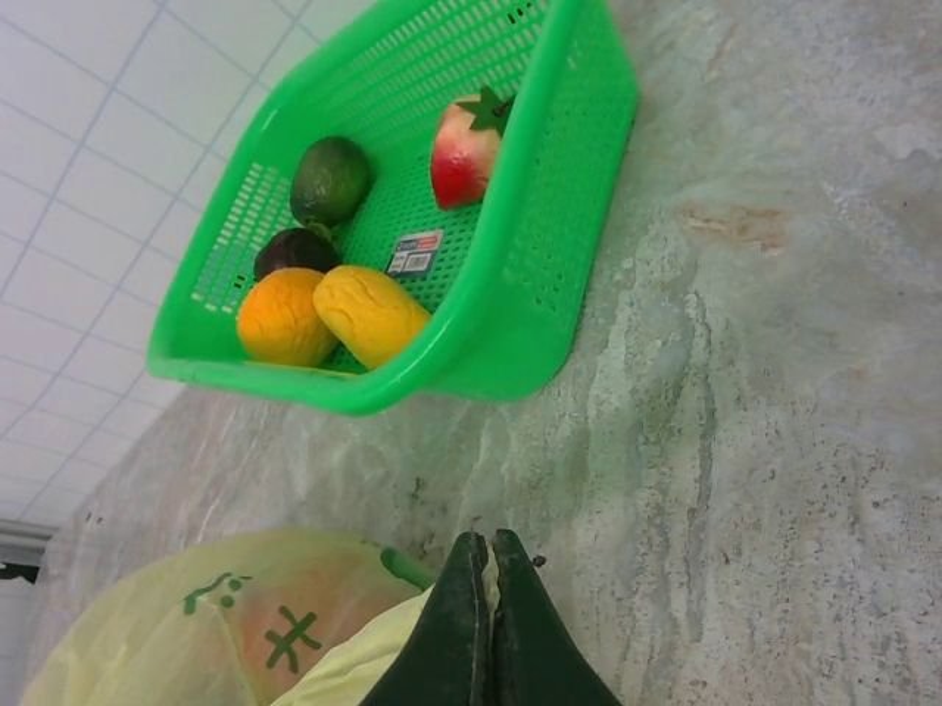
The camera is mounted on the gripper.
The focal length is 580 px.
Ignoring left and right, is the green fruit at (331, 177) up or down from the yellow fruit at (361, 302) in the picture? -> up
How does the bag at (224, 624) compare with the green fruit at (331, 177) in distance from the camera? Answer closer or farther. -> closer
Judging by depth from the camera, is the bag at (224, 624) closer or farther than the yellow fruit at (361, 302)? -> closer
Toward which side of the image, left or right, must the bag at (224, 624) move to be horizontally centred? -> right
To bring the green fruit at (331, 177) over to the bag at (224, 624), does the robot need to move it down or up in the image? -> down
